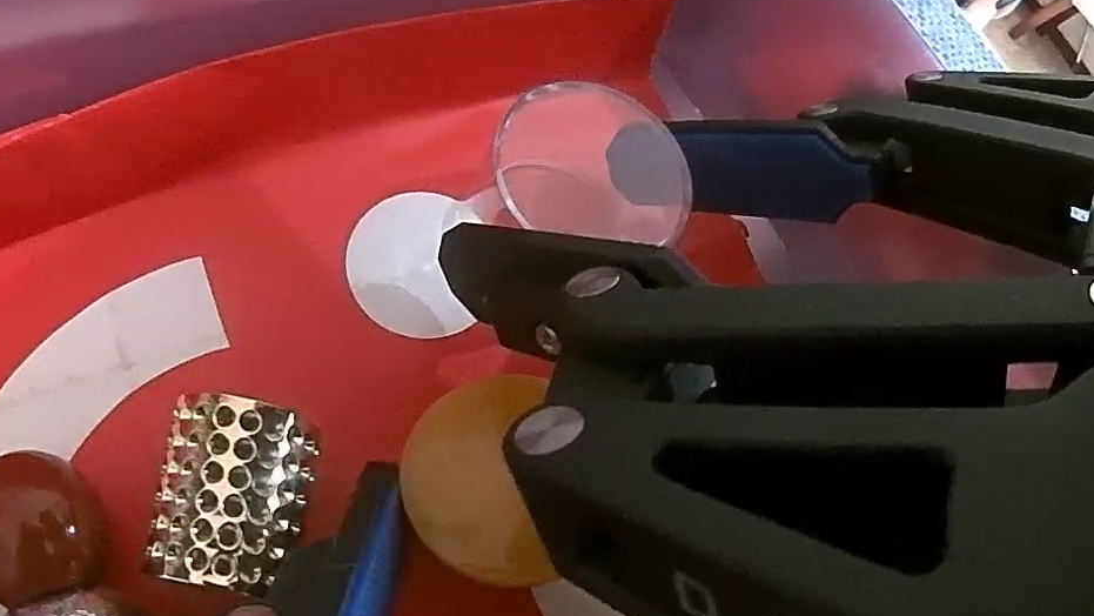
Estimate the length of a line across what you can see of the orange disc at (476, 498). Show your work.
Actual span ≈ 3.1 cm
Edges: (470, 384), (481, 581)
Span in the image = √((481 − 470)² + (581 − 384)²) = 197 px
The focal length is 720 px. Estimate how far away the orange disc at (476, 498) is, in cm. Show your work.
Depth = focal length × actual span / span in the image = 720 × 3.1 / 197 = 11.3 cm
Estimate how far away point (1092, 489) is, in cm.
4.4
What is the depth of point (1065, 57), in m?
2.165
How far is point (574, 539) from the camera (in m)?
0.076
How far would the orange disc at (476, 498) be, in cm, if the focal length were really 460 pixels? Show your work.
Depth = focal length × actual span / span in the image = 460 × 3.1 / 197 = 7.2 cm
